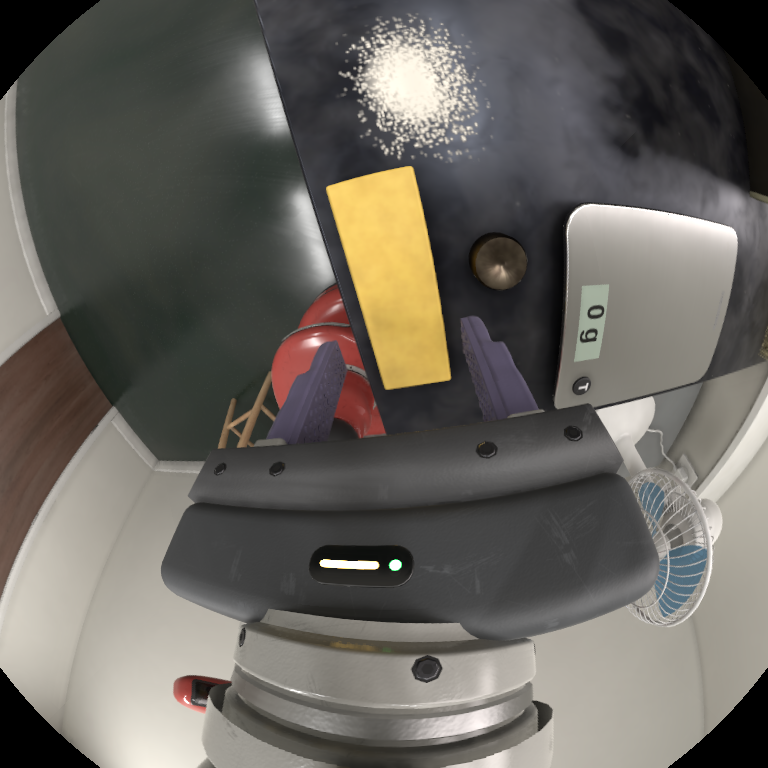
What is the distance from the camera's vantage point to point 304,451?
70 millimetres

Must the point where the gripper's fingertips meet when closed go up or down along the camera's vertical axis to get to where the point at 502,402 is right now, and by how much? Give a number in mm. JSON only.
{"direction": "down", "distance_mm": 27}

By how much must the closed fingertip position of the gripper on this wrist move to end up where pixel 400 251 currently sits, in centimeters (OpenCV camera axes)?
(0.1, -5.5, 0.3)

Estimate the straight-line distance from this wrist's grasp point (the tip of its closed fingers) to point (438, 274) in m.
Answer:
0.060

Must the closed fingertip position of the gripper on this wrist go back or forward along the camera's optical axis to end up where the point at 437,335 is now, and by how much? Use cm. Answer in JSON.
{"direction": "forward", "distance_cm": 3.4}

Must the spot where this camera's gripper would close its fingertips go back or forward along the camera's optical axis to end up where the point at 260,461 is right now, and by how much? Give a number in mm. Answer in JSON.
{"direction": "back", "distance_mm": 80}

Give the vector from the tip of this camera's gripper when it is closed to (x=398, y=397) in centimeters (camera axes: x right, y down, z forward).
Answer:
(0.3, 3.2, 8.6)

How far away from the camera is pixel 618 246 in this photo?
0.128 m

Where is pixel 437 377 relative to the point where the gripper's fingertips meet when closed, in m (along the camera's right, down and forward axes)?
(0.030, 0.016, 0.054)

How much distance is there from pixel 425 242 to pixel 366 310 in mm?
56

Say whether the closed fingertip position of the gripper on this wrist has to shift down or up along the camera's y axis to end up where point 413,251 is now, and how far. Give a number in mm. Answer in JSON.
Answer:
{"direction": "up", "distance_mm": 55}

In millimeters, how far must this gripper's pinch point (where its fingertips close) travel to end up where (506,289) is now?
78

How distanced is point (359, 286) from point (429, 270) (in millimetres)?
43

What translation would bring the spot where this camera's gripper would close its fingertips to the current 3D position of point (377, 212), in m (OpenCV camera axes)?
(-0.013, -0.074, -0.011)

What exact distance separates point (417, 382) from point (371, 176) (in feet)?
0.464

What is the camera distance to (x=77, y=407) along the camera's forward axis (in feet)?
3.707

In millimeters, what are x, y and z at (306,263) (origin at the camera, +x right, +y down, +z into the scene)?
(-260, -405, 886)

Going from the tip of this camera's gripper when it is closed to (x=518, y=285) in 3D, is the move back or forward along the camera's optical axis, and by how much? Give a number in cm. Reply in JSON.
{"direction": "forward", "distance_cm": 2.1}

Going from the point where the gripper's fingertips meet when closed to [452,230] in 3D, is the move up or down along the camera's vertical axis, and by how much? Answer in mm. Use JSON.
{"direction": "up", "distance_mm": 73}

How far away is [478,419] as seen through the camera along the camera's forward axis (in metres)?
0.247
